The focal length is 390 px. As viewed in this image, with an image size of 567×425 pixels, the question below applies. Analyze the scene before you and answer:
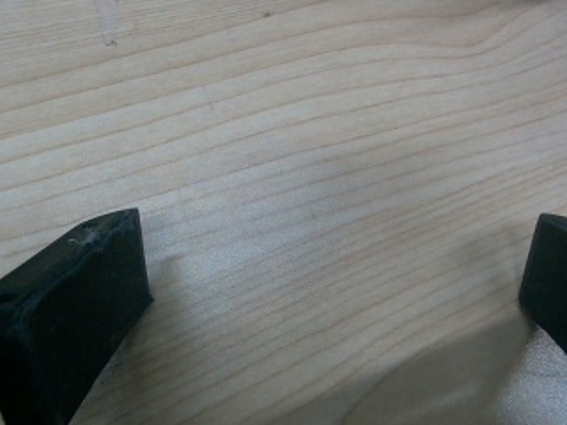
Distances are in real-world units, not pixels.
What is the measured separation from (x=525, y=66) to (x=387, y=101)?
0.05 m

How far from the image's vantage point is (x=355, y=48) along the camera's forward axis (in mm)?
131

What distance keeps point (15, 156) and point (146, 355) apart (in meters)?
0.07

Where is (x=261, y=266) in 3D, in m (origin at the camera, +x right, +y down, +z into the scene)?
(-0.006, 0.014, 0.100)

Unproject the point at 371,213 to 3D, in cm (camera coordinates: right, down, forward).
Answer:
(2.4, 0.0, 10.5)

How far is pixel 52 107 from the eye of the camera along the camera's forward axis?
12.4 cm

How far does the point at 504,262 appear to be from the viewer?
98 millimetres

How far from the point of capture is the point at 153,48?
0.13 m

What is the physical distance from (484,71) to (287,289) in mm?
98

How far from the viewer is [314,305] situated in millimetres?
96

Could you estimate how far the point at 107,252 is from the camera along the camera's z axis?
0.07m

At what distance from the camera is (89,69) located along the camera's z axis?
5.12 inches

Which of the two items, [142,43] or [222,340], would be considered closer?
[222,340]

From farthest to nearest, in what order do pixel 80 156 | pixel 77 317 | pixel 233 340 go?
pixel 80 156
pixel 233 340
pixel 77 317

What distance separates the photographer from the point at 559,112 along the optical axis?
0.12 metres

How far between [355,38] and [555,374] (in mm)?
116

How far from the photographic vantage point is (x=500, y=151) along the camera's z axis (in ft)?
0.37

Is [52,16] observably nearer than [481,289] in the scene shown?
No

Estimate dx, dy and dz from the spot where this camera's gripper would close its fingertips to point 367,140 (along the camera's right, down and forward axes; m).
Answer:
(0.012, -0.029, 0.002)

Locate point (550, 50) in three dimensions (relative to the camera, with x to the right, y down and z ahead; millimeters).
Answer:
(93, -56, 129)

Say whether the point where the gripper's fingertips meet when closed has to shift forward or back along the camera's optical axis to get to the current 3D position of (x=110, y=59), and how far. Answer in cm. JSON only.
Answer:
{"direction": "forward", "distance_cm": 1.9}

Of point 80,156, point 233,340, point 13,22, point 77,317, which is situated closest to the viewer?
point 77,317

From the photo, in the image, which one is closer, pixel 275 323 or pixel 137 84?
pixel 275 323

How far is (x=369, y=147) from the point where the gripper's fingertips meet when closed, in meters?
0.03

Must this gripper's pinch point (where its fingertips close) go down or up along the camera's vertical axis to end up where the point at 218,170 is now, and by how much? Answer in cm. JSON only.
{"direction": "up", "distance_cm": 2.0}

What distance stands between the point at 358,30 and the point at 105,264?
11.4 cm

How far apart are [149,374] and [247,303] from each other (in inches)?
1.08
